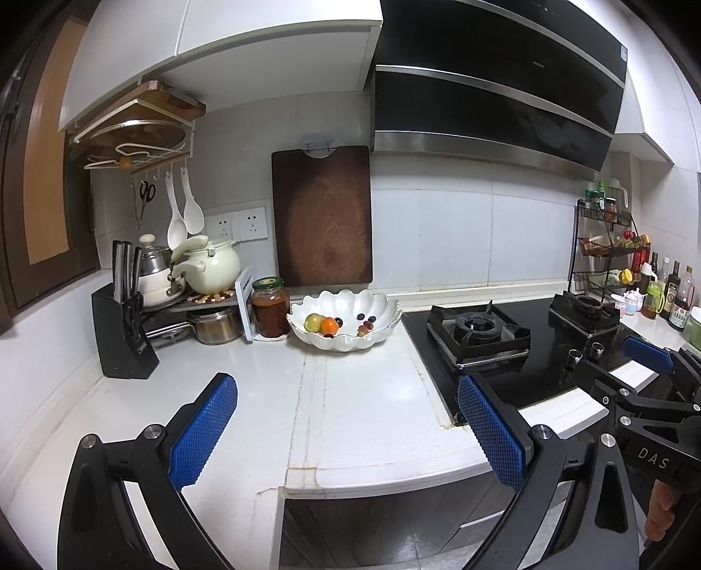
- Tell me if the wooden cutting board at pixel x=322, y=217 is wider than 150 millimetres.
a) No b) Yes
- b
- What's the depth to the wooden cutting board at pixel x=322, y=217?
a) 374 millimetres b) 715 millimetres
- b
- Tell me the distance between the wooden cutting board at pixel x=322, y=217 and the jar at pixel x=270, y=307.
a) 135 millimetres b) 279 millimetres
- b
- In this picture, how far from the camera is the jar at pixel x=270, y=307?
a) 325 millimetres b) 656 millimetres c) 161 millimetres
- b
